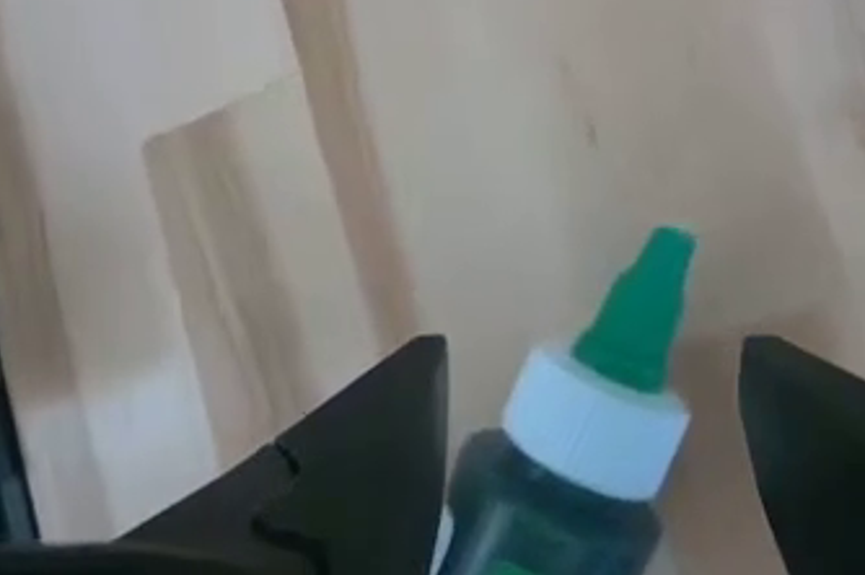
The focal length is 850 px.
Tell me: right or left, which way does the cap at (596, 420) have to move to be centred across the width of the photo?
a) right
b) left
b
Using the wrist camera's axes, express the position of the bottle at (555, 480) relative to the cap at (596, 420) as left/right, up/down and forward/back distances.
0.6 cm left, 0.9 cm down, 0.0 cm forward
